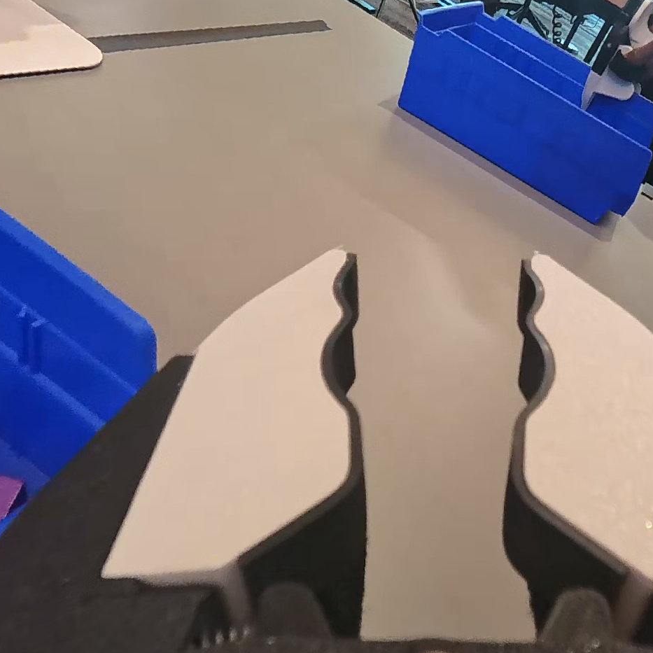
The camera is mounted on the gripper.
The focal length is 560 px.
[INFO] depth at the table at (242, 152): 47.1 cm
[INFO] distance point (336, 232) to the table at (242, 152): 10.8 cm
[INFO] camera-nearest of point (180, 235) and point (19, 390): Point (19, 390)
